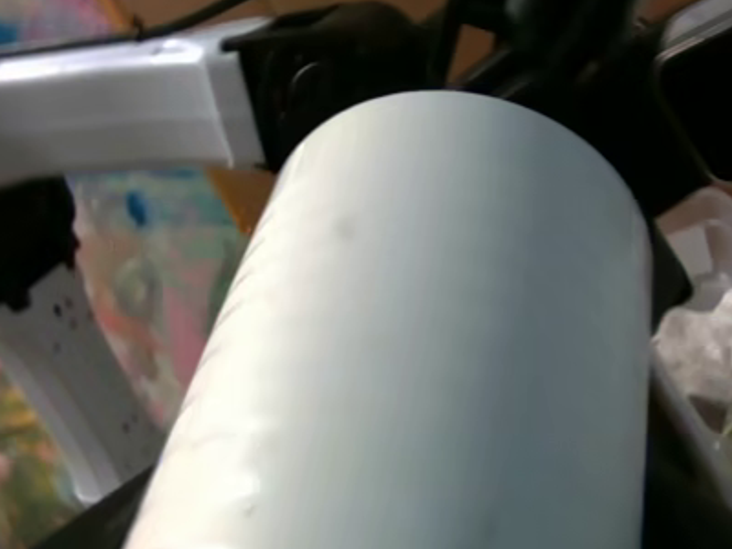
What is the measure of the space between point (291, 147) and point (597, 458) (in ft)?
0.644

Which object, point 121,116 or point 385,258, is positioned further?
point 121,116

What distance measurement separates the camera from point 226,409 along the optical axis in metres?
0.073

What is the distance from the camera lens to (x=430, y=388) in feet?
0.219

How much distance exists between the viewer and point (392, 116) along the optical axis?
92mm

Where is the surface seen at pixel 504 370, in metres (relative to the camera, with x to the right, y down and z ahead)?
(0.016, 0.011, 0.068)

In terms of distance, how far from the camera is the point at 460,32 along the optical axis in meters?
0.228

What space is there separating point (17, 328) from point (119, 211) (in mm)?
776

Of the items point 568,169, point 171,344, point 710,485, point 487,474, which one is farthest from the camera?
point 171,344

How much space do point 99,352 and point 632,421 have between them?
41.4 centimetres

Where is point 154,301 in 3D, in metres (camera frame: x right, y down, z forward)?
(-0.408, 0.052, 1.169)

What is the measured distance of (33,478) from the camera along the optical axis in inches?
57.06

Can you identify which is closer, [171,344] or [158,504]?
[158,504]

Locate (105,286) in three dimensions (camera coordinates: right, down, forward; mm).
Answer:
(-498, 24, 1158)

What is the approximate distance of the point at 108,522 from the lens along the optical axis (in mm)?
72

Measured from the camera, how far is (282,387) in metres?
0.071

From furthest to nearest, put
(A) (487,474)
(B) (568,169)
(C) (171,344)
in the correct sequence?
(C) (171,344) > (B) (568,169) > (A) (487,474)

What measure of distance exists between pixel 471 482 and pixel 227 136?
0.717ft

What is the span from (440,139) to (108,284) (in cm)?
118.1

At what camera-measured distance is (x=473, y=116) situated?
8.9 centimetres

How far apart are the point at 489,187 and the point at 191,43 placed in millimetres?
204

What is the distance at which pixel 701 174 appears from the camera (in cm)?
15.3

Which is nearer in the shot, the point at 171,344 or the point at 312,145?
the point at 312,145
